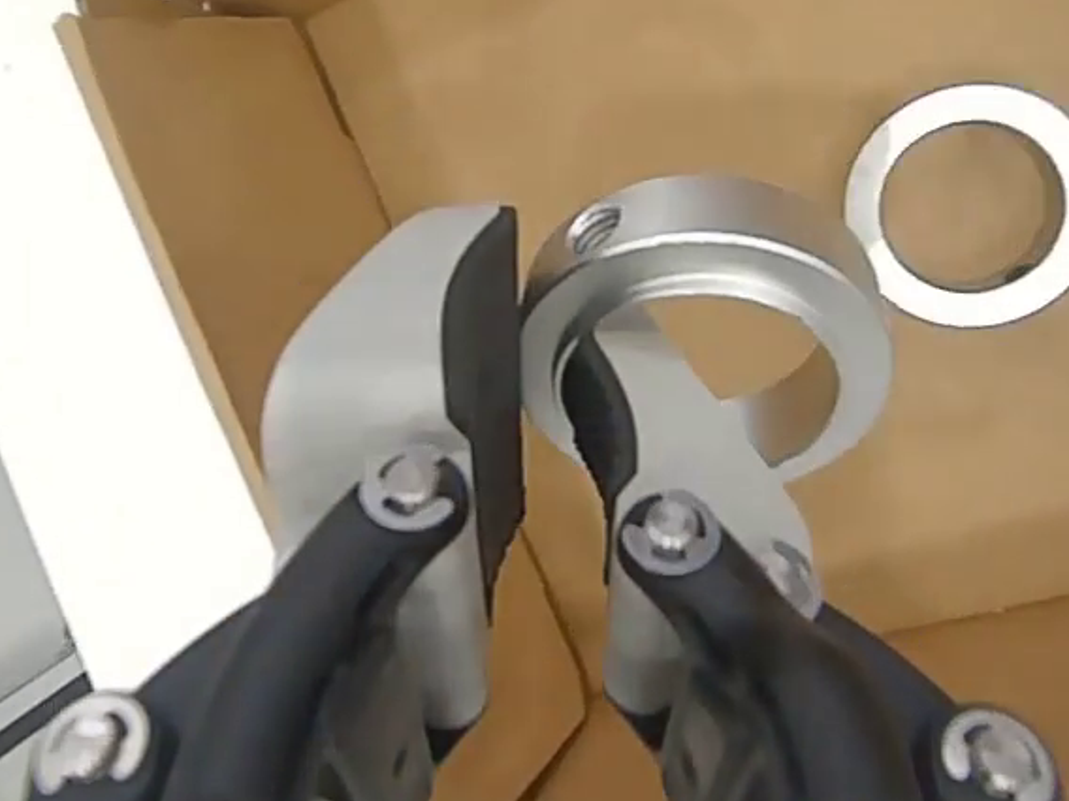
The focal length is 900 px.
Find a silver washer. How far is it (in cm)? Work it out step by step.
Pixel: (1036, 282)
Edge pixels: (926, 95), (1034, 312)
Apparent size = √((1034 − 926)² + (312 − 95)²) = 242 px
Physical size ≈ 5.0 cm
Depth = focal length × physical size ÷ apparent size = 900 × 5.0 ÷ 242 = 18.6 cm
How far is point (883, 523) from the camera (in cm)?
21.4
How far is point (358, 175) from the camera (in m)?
0.24
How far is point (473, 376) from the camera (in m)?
0.10
